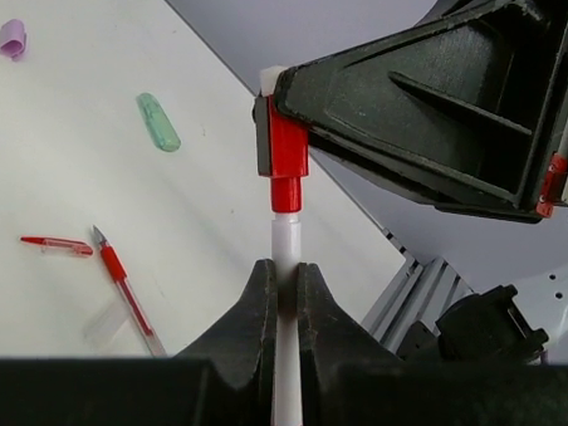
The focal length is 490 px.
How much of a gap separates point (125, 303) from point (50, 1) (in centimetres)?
41.2

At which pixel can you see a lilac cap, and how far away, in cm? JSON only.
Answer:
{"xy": [11, 37], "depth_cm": 47.9}

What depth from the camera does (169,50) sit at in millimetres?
688

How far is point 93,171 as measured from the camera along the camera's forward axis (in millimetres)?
454

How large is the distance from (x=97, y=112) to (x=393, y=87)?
17.18 inches

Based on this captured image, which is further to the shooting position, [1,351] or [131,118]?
[131,118]

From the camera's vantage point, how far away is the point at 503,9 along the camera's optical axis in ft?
0.488

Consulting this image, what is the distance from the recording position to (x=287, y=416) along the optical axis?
133 mm

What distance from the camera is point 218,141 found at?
0.618 m

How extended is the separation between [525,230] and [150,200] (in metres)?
0.554

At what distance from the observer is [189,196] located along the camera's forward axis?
51.4 centimetres

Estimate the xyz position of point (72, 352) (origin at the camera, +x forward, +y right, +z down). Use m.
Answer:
(0.334, -0.143, 0.094)

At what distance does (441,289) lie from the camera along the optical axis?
72.0cm

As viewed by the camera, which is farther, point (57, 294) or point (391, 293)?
point (391, 293)

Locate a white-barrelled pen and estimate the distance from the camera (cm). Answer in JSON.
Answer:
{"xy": [285, 238], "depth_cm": 13.8}

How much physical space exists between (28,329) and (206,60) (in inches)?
20.46

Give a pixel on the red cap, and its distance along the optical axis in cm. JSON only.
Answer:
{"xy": [285, 153], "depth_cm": 13.7}

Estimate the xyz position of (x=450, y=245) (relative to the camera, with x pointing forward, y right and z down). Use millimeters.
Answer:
(783, 270, 53)

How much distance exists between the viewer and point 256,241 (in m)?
0.534

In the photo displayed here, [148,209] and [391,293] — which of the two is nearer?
[148,209]

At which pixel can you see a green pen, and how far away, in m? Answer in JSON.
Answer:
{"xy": [158, 122], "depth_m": 0.550}
